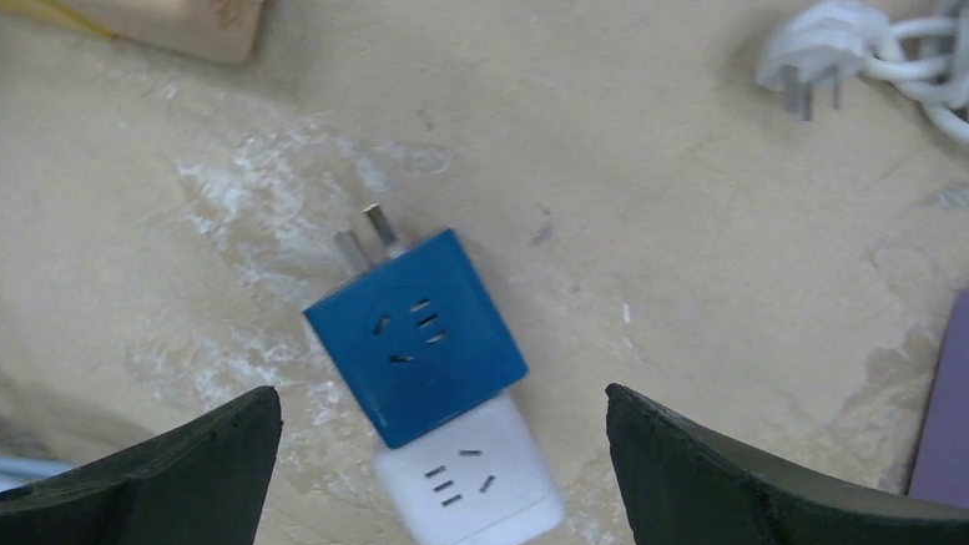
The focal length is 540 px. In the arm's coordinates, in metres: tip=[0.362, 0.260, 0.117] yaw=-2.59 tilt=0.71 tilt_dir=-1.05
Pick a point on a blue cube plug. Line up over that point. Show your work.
Blue cube plug: pixel (408, 327)
Where the gripper would land: (440, 370)
Error right in the picture ≈ -0.011 m
Error up in the picture ≈ 0.015 m
Picture right, in the arm's axes = (cos(yaw), sin(yaw)) = (cos(-2.59), sin(-2.59)) = (-0.852, -0.524)
Picture up, in the arm's axes = (-sin(yaw), cos(yaw)) = (0.524, -0.852)
Move = error right × picture right + error up × picture up = -0.011 × (-0.852, -0.524) + 0.015 × (0.524, -0.852) = (0.017, -0.007) m
Target = tip + move = (0.362, 0.260) + (0.017, -0.007) = (0.379, 0.253) m
Length of the move = √(0.017² + (-0.007)²) = 0.018 m
Lined up before moving (within 0.02 m)? 0.018 < 0.02, so yes
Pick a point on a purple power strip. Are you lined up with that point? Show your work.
Purple power strip: pixel (940, 464)
Where the gripper would land: (440, 370)
Error right in the picture ≈ 0.232 m
Error up in the picture ≈ -0.056 m
Picture right, in the arm's axes = (cos(yaw), sin(yaw)) = (cos(-2.59), sin(-2.59)) = (-0.852, -0.524)
Picture up, in the arm's axes = (-sin(yaw), cos(yaw)) = (0.524, -0.852)
Move = error right × picture right + error up × picture up = 0.232 × (-0.852, -0.524) + (-0.056) × (0.524, -0.852) = (-0.227, -0.074) m
Target = tip + move = (0.362, 0.260) + (-0.227, -0.074) = (0.135, 0.186) m
Length of the move = √((-0.227)² + (-0.074)²) = 0.239 m
Lined up (within 0.02 m)? 0.239 ≥ 0.02, so no
